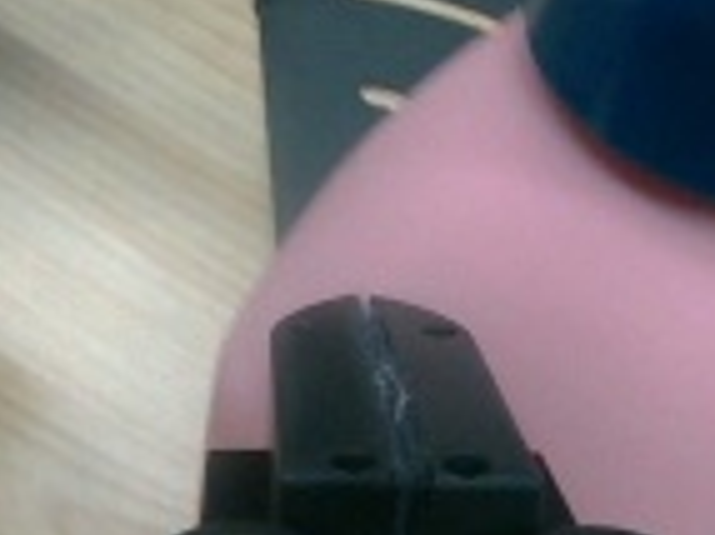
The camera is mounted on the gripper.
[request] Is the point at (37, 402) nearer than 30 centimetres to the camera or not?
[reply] Yes
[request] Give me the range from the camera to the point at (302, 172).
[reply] 23.7 centimetres
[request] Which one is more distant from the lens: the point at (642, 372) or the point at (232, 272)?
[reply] The point at (232, 272)
